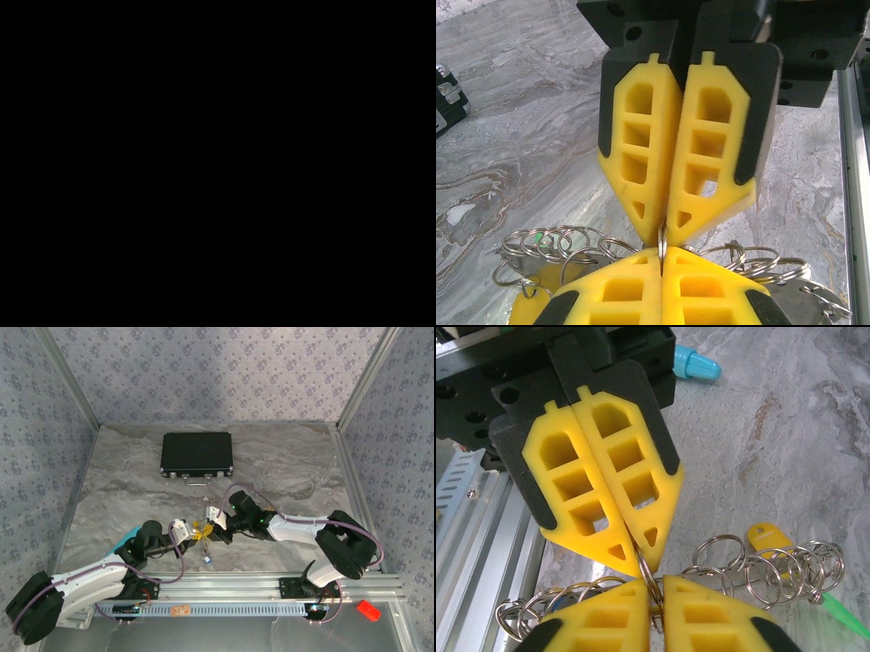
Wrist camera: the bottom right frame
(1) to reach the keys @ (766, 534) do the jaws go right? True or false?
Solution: true
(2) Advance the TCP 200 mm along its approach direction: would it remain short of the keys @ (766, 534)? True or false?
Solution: false
